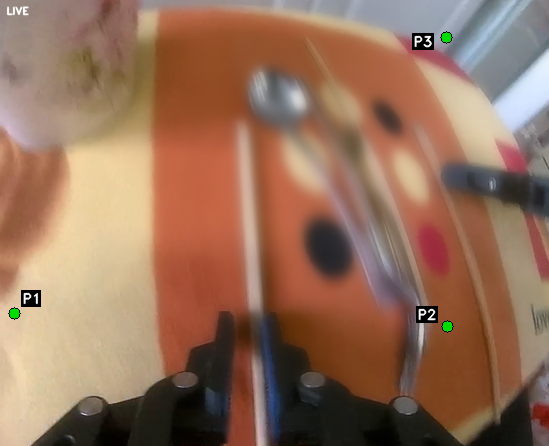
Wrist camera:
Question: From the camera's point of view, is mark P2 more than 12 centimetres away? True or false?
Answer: True.

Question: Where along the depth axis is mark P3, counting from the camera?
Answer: ~58.9 centimetres.

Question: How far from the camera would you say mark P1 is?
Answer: ~9.8 centimetres.

